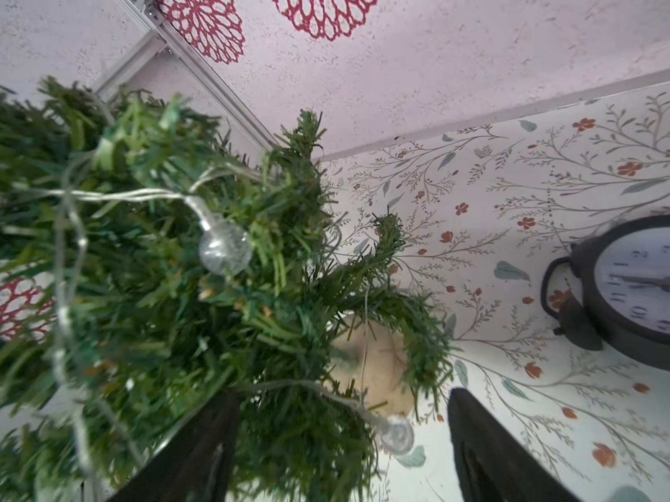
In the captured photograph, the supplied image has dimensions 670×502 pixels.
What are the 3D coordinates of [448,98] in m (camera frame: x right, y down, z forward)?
(0.182, -0.227, 0.437)

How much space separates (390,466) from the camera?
0.247 meters

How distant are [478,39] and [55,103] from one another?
0.434m

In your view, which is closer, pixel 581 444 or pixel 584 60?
pixel 581 444

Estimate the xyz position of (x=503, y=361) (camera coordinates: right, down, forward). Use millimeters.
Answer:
(142, 86, 232)

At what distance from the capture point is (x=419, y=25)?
0.374 meters

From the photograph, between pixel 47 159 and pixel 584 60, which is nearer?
pixel 47 159

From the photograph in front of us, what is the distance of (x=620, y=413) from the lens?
0.177 meters

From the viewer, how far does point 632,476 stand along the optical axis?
16.3 centimetres

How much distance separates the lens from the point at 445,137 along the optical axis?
42.8cm

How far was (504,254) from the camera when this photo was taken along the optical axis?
27.6cm

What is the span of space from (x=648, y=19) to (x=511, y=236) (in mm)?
250

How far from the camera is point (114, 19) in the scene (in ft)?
1.792

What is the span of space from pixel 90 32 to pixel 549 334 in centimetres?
82.3

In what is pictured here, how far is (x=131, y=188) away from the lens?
105 mm

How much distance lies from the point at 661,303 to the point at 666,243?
4.1 cm

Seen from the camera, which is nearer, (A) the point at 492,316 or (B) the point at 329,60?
(A) the point at 492,316

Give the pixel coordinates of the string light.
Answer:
(224, 247)

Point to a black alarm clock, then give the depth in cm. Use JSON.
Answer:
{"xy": [668, 291], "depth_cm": 17.0}
